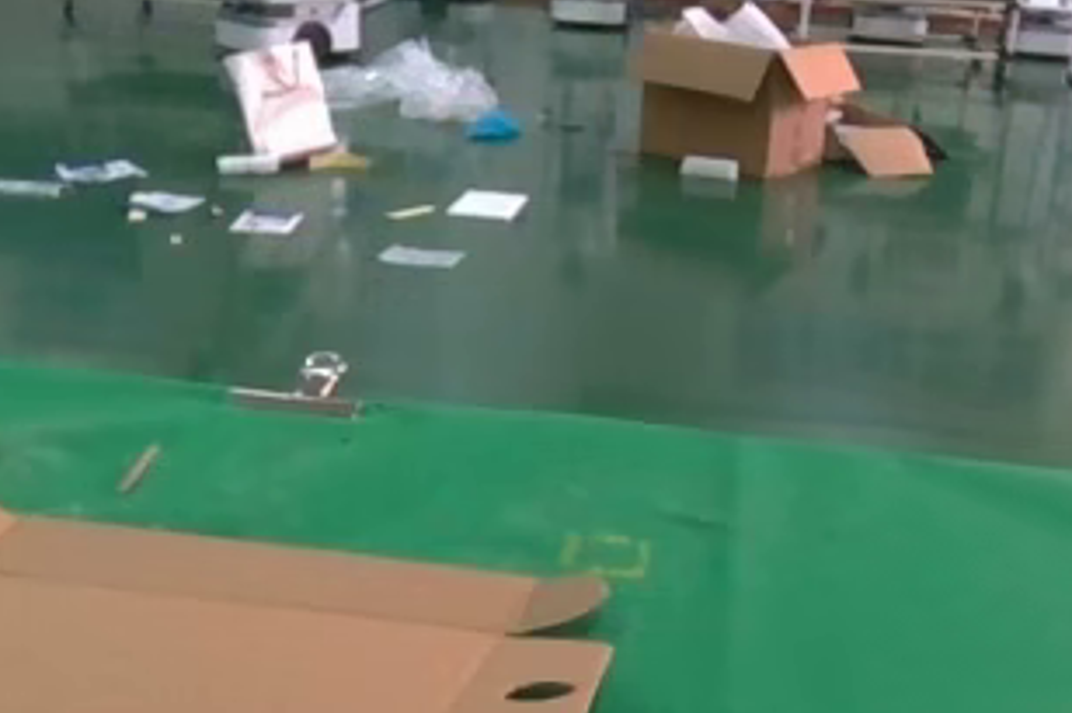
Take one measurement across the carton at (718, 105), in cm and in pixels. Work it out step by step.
Physical size ~ 51.5 cm
Edge pixels: (645, 99), (826, 115)
Apparent size = sqrt((826 - 645)**2 + (115 - 99)**2) = 182 px
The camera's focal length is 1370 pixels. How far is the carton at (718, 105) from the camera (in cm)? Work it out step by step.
Distance from the camera = focal length * physical size / apparent size = 1370 * 51.5 / 182 = 387.7 cm
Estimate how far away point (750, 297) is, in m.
2.971
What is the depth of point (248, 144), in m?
3.636
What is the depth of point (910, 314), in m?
2.946
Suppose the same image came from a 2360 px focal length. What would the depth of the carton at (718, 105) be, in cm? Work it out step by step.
Distance from the camera = focal length * physical size / apparent size = 2360 * 51.5 / 182 = 667.8 cm
